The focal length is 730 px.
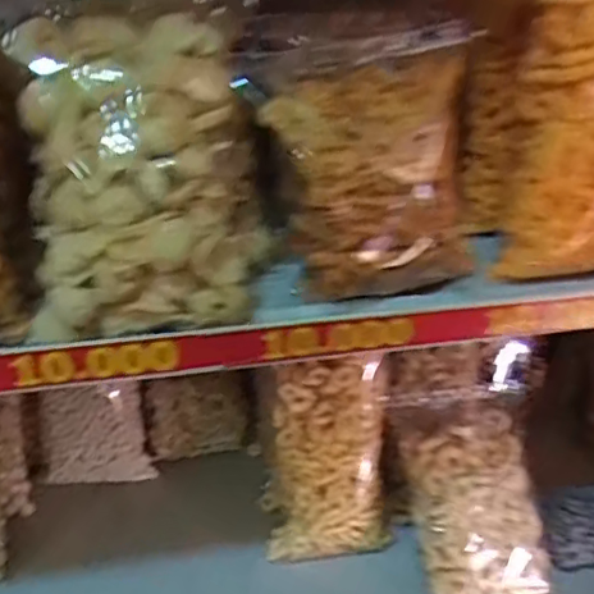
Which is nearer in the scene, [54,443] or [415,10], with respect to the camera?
[415,10]

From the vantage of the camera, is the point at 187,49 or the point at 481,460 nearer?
the point at 187,49

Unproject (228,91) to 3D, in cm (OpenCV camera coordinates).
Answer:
(-3.8, -11.3, 40.2)

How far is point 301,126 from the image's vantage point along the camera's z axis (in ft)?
1.324

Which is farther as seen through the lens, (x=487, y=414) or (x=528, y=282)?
(x=487, y=414)

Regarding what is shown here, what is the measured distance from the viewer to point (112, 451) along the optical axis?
78.0 cm

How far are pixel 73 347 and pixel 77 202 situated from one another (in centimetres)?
7.9

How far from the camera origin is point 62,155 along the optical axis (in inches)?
15.27

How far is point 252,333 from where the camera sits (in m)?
0.419

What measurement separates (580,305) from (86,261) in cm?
29.4

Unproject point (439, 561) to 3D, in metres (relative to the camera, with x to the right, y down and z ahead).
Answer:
(0.129, 0.239, 0.654)

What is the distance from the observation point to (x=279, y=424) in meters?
0.677

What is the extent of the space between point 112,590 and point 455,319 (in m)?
0.441

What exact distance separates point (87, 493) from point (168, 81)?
54.4cm

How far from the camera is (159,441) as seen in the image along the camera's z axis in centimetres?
81.9

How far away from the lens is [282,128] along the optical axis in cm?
40.6

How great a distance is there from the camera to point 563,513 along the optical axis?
27.23 inches

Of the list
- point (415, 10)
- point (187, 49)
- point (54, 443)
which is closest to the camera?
point (187, 49)

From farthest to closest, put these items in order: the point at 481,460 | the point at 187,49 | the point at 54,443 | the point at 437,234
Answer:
the point at 54,443 > the point at 481,460 > the point at 437,234 > the point at 187,49

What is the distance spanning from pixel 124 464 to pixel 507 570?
407 millimetres

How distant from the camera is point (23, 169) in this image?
436mm

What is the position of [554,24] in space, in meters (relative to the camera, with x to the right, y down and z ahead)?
(0.144, -0.152, 0.411)

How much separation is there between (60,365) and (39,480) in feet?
1.491
